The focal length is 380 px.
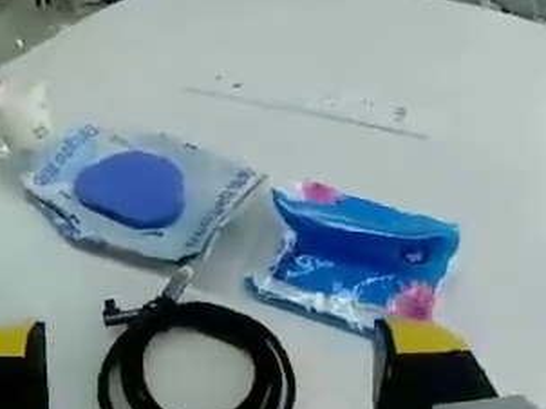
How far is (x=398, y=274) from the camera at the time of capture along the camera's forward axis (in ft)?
0.807

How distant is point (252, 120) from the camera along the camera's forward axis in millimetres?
400

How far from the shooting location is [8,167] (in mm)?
354

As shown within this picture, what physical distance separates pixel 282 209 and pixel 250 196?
0.236 feet

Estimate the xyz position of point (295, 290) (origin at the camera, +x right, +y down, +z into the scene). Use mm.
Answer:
(16, 56, 248)

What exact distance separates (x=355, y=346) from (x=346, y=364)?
1.3 centimetres

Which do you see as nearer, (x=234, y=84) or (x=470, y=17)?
(x=234, y=84)

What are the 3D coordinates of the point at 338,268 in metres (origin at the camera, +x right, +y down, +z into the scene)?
(0.045, 0.043, 0.253)

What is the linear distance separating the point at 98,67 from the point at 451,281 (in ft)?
1.802

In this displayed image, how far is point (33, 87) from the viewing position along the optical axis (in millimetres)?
312

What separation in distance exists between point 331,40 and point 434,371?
552 millimetres

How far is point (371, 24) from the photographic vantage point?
60.6cm

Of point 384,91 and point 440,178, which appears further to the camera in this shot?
point 384,91

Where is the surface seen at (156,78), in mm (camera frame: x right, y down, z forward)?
(-155, -169, 478)

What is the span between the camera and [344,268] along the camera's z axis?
0.253 m

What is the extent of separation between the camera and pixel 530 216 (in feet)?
0.955

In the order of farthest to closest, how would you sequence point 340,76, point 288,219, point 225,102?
point 340,76
point 225,102
point 288,219

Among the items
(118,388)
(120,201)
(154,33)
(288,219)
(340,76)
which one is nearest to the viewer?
(118,388)

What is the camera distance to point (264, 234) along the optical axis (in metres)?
0.292

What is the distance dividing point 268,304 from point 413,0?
0.766 metres

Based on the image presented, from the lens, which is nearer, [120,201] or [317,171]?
[120,201]

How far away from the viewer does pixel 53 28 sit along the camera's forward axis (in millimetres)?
3066

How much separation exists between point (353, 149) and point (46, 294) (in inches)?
11.73
